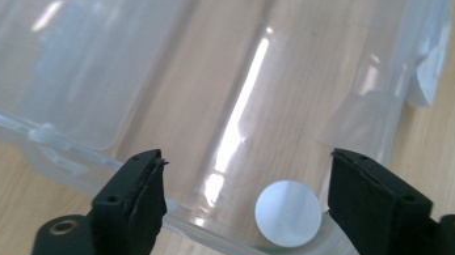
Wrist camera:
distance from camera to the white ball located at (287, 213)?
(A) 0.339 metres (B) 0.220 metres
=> (B) 0.220 metres
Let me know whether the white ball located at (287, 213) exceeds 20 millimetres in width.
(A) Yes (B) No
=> (A) Yes
